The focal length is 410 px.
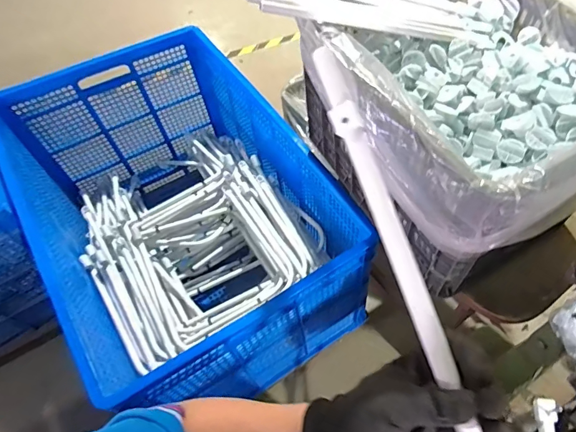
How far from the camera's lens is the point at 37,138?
1568 millimetres

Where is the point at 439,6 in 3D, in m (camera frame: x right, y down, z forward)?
(0.342, -0.467, 0.912)

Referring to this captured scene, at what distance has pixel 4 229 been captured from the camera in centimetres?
120.6

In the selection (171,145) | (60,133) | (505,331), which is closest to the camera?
(505,331)

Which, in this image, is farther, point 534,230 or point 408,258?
point 534,230

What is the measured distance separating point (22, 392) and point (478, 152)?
6.169ft

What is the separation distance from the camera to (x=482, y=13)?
0.872 m

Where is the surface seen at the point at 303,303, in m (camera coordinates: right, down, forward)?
(0.045, 0.226, 1.050)

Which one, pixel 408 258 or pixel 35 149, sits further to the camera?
pixel 35 149

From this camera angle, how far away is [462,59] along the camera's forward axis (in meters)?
0.816

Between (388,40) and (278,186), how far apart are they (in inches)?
26.33

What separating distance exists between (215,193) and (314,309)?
0.591 meters

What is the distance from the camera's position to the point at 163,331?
1152 mm

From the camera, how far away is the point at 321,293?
107.2cm

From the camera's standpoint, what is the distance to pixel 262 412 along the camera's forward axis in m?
0.337

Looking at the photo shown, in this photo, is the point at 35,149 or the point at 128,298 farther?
the point at 35,149

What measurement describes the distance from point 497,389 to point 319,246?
108.2 cm

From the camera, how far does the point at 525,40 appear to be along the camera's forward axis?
0.829 meters

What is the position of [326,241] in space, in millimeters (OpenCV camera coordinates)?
(130, 86, 1328)

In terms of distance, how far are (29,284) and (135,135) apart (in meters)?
0.680

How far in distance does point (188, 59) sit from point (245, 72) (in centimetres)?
106.0

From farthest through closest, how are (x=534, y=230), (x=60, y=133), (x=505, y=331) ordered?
(x=60, y=133) → (x=505, y=331) → (x=534, y=230)

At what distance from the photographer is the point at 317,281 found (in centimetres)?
96.7
